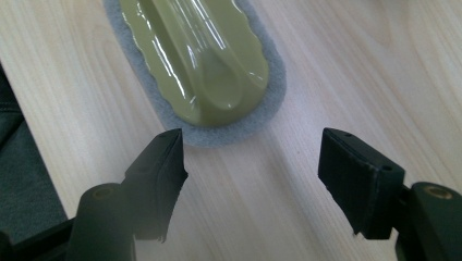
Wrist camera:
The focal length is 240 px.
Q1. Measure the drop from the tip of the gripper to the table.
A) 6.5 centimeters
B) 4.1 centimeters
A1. B

